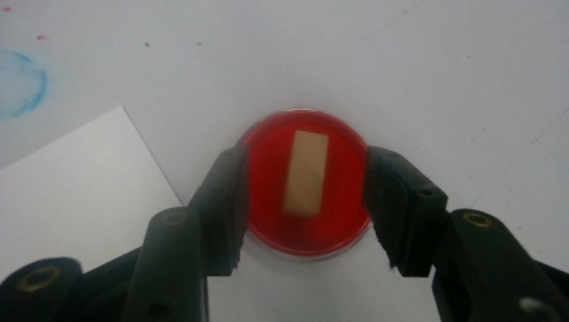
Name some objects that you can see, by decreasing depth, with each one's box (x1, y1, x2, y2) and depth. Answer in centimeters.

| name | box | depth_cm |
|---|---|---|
| white paper sheet | [0, 107, 180, 279] | 14.9 |
| red round lid | [240, 110, 369, 256] | 14.6 |
| beige rectangular block | [283, 130, 329, 217] | 12.7 |

